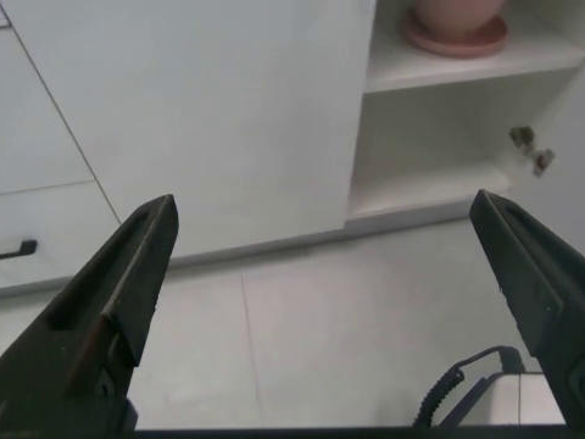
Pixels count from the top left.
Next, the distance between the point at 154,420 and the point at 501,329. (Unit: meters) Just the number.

0.657

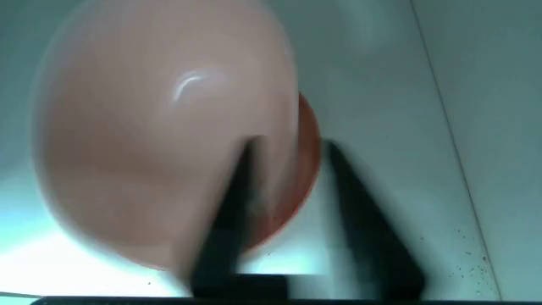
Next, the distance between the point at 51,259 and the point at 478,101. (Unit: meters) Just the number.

0.296

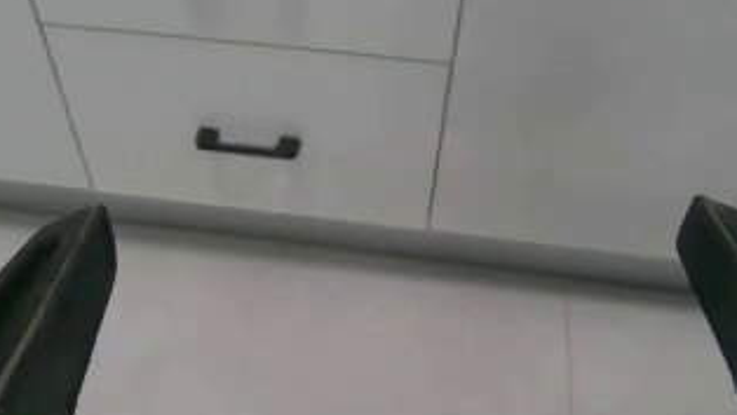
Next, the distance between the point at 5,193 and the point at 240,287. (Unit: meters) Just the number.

0.315

